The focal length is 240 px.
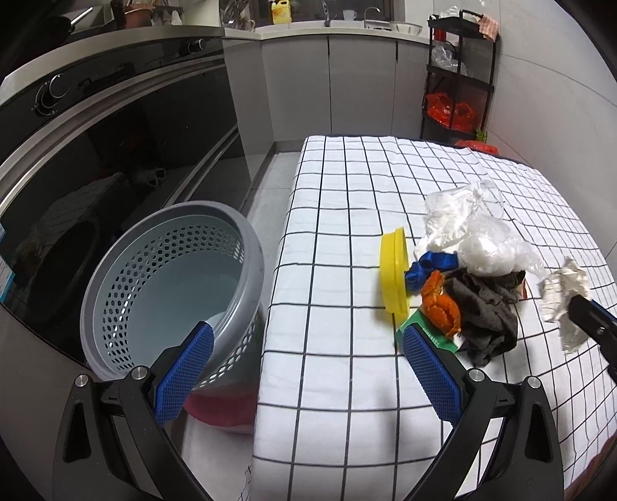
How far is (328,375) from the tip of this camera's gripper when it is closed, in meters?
0.075

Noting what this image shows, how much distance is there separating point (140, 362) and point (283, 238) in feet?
0.928

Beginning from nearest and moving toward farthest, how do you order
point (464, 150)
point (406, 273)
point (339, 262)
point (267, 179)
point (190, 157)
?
point (406, 273) < point (339, 262) < point (464, 150) < point (190, 157) < point (267, 179)

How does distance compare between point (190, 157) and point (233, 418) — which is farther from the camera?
point (190, 157)

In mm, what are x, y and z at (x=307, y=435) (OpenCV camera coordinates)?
(-1, 133, 141)

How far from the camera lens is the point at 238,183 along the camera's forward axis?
33.95 inches

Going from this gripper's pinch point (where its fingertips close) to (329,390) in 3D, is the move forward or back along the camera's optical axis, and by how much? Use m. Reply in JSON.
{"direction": "forward", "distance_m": 0.034}

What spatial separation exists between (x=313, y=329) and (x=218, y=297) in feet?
0.997

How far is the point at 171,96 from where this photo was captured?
385 millimetres

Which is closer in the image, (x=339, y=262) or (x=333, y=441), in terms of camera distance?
(x=333, y=441)

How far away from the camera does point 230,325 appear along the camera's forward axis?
18.3cm

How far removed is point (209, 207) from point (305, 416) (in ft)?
0.887

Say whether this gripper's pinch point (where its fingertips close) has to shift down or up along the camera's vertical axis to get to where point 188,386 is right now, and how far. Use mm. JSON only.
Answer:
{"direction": "down", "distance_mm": 17}

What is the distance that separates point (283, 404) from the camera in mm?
159

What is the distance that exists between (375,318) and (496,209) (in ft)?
0.974

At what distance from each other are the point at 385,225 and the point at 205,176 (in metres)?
0.552

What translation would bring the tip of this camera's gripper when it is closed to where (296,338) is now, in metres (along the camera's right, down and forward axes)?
(-0.010, 0.035, 0.065)

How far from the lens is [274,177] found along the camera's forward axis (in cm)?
118.5

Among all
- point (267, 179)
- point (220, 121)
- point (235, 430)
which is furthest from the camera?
point (267, 179)

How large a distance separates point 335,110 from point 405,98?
0.407m

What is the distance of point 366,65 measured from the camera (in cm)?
90.2

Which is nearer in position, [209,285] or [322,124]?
[209,285]

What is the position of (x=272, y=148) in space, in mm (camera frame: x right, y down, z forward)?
(-217, -663, 1315)

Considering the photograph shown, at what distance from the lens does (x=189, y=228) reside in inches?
12.96

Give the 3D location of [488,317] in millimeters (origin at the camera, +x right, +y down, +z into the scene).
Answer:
(137, 46, 138)

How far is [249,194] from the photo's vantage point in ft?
3.276

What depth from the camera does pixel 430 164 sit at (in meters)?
0.384
